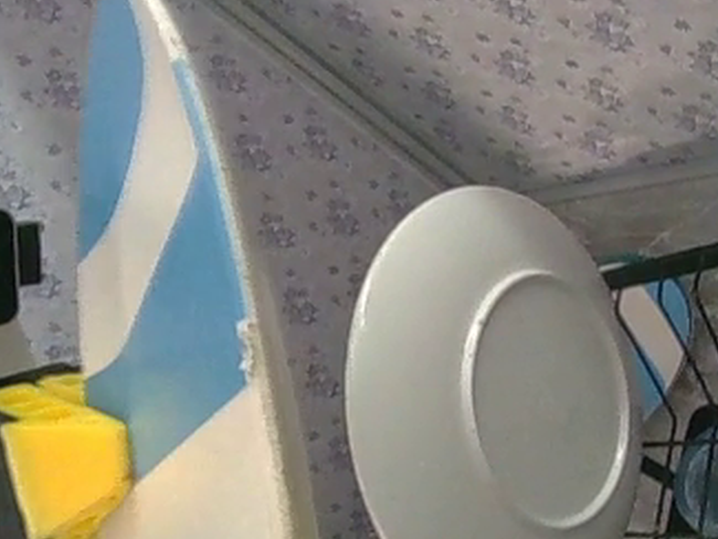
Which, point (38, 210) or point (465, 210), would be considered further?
point (38, 210)

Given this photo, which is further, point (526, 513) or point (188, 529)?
point (526, 513)

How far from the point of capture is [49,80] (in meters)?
0.815

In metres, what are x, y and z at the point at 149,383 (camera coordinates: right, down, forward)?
(-0.048, 0.026, 0.191)

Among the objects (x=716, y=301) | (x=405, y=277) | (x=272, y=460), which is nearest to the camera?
(x=272, y=460)

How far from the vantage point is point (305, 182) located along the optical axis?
0.962 meters

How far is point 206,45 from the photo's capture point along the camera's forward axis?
0.907 meters

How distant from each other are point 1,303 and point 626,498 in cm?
28.9

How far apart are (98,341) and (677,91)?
685 millimetres

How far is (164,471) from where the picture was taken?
0.184m

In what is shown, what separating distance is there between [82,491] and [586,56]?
68.0 cm

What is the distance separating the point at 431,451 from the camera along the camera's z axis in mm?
337

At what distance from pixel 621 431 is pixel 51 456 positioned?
10.81 inches

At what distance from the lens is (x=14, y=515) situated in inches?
9.20

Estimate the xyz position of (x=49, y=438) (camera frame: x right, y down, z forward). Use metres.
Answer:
(-0.085, 0.046, 0.230)

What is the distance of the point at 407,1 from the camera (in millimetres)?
829

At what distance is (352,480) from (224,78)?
46.5 cm

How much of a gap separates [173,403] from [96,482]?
2.94 inches

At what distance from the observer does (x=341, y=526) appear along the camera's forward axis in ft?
3.147

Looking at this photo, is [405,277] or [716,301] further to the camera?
[716,301]

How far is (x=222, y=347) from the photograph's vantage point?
5.32 inches

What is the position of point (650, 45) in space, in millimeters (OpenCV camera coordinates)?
(245, -189, 752)

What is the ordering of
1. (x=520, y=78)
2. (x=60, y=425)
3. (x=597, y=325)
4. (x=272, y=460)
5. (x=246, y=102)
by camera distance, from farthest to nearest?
(x=246, y=102), (x=520, y=78), (x=597, y=325), (x=60, y=425), (x=272, y=460)
